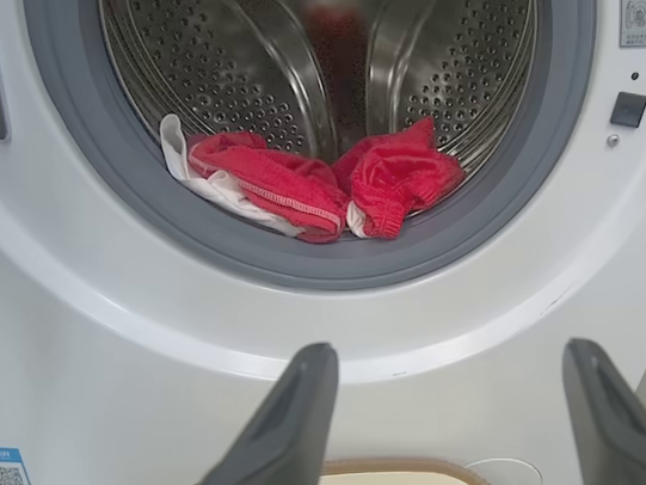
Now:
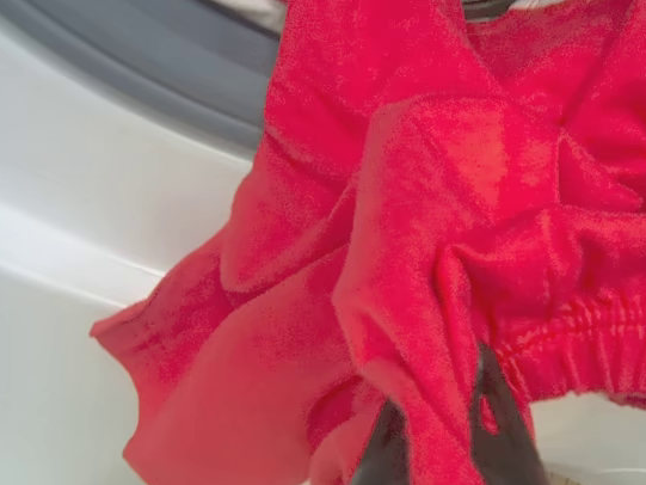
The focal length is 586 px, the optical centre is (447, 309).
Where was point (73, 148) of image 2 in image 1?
[198, 285]
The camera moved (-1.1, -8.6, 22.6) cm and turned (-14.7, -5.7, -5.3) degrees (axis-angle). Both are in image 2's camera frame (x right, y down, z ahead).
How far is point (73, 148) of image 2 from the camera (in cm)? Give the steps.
In image 1: (198, 285)
Lens distortion: small
Without the rotation = (198, 285) rotated by (14.7, 5.7, 5.3) degrees = (264, 112)
Parallax in x = 264 - 73 = 191 px
Pixels from centre = 264 - 447 = -183 px
Depth = (focal length · move right - pixels from centre · move ahead) / parallax = (586 · (-1.1) - (-183) · 22.6) / 191 = (-644.6 - (-4135.8)) / 191 = 3491.2 / 191 = 18.3 cm
